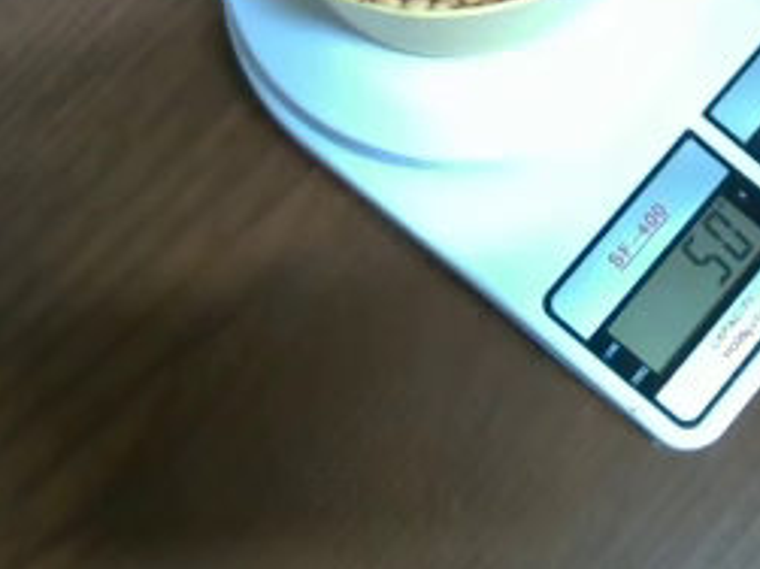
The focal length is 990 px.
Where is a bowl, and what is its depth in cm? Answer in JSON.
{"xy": [419, 37], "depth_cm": 24.9}
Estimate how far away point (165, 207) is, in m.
0.31
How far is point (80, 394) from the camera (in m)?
0.30
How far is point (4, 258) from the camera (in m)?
0.31
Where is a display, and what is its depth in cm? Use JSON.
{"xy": [722, 246], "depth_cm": 27.8}
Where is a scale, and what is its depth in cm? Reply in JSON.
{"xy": [655, 171], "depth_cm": 27.9}
